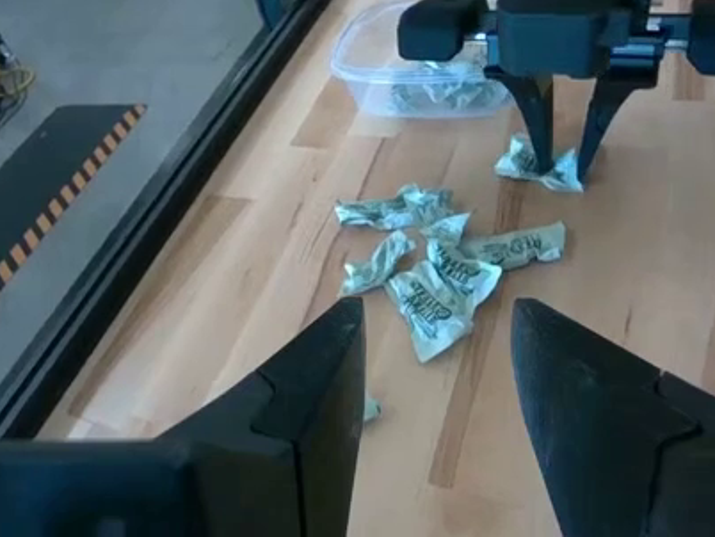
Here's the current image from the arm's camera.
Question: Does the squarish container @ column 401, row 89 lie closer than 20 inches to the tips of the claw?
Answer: Yes.

